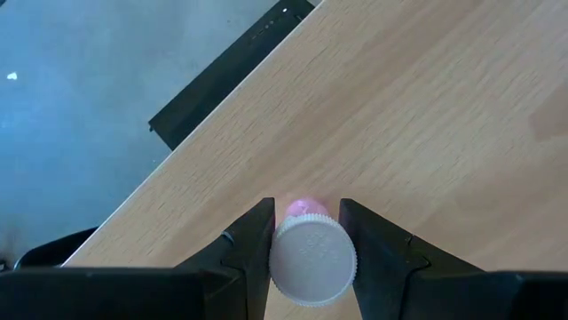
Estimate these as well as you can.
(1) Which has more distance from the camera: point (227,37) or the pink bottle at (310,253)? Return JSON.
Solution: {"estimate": "point (227,37)"}
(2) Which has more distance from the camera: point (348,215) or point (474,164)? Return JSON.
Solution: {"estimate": "point (474,164)"}
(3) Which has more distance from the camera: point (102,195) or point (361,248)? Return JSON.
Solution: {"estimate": "point (102,195)"}
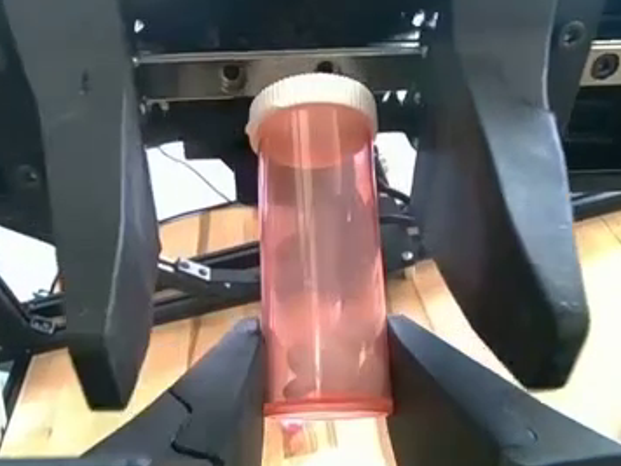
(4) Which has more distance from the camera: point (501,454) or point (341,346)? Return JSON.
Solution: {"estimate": "point (341,346)"}
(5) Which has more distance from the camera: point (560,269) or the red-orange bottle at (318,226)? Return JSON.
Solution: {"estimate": "red-orange bottle at (318,226)"}
